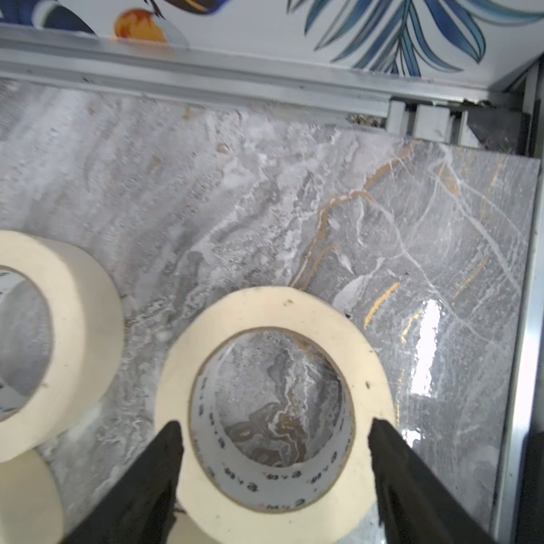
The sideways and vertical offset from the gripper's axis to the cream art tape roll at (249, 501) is 1.5 centimeters to the left and 7.0 centimeters down.
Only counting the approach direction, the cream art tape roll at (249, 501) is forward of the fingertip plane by 2.0 centimeters.
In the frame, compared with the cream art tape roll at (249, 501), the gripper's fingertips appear higher.
